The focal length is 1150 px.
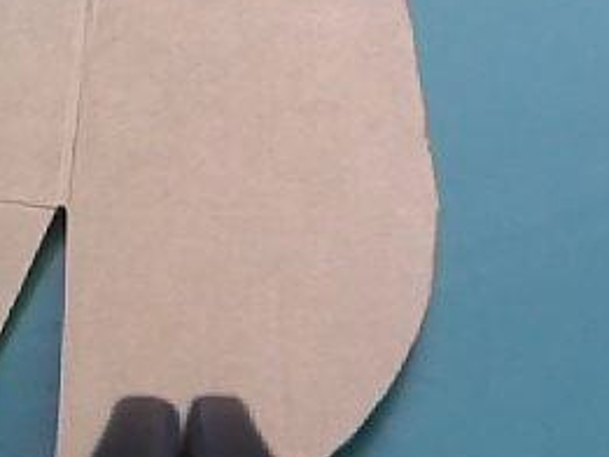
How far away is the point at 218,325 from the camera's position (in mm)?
285

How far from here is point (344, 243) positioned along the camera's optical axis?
301mm

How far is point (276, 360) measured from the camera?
28.1cm

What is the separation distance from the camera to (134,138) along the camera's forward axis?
0.312m

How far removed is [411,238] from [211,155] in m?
0.058

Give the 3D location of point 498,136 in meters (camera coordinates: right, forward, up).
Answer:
(0.053, 0.327, 0.026)

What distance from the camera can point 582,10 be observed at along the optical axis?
0.357 m

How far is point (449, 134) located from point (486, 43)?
1.46 inches

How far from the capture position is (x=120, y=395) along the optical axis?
0.889ft

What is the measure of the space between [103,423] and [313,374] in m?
0.052

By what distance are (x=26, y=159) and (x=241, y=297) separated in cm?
7.0

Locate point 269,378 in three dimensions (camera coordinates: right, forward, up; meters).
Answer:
(-0.009, 0.278, -0.036)

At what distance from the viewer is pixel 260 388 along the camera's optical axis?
0.276 m

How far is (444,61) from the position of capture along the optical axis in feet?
1.118

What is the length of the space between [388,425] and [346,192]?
0.065 m

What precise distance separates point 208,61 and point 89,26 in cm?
3.7

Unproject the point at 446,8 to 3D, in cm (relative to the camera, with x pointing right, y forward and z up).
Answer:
(4.2, 35.2, 6.6)

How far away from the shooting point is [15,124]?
31.0 centimetres
